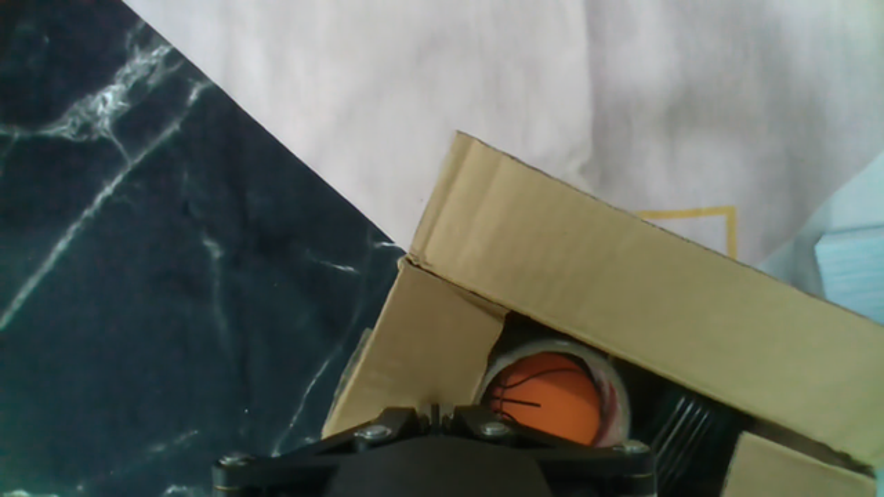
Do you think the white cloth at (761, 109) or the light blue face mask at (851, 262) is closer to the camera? Of the light blue face mask at (851, 262) and the white cloth at (761, 109), the one nearer the lens is the light blue face mask.
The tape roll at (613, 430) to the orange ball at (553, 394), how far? Measured point to point, the tape roll at (613, 430) and the orange ball at (553, 394) are 3.6 cm apart.
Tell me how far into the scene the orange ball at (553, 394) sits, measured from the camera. In this image, the depth of the orange ball at (553, 394) is roughly 32.5 cm.
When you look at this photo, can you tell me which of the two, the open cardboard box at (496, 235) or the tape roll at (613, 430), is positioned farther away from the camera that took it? In this photo, of the open cardboard box at (496, 235) and the tape roll at (613, 430), the more distant one is the tape roll.
